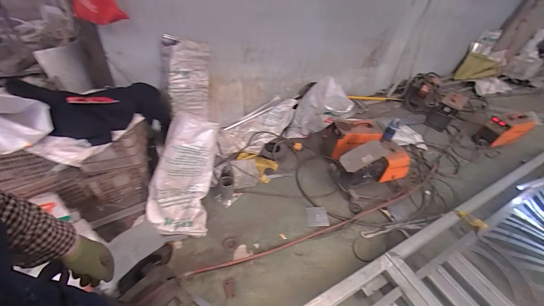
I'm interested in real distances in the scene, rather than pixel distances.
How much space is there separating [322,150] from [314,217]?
2.669 feet

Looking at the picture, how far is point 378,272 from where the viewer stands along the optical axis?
1.326 m

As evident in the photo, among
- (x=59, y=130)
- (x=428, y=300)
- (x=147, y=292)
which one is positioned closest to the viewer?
(x=147, y=292)

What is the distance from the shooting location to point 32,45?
173.5 cm

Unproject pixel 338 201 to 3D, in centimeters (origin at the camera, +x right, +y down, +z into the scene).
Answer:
(48.1, 35.5, 176.0)

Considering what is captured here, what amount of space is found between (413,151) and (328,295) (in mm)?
1619

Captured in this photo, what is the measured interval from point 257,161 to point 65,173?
1197mm

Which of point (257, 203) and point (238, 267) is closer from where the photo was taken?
point (238, 267)

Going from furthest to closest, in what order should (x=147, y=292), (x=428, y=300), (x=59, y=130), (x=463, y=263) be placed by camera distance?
(x=463, y=263), (x=428, y=300), (x=59, y=130), (x=147, y=292)

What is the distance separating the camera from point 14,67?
157.0cm

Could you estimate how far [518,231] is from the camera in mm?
1620

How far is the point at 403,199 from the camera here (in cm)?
183.2

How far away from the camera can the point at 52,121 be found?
1125mm

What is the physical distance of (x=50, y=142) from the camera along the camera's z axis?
45.08 inches

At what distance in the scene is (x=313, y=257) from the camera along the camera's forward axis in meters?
1.486

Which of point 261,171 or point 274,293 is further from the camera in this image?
point 261,171

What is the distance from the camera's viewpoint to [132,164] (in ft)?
4.743

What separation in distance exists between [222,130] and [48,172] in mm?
1133

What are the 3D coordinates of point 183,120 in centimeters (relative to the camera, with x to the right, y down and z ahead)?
(-48.0, -17.9, 131.2)

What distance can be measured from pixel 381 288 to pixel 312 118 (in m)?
1.222

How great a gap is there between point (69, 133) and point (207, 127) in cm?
64.3

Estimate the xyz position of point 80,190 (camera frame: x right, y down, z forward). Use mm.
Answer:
(-1181, 228, 1490)

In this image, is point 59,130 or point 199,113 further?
point 199,113
